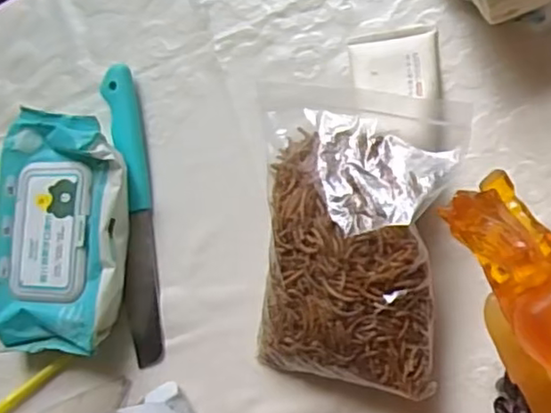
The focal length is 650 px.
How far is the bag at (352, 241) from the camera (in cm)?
40.0
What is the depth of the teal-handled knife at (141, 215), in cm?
45.5
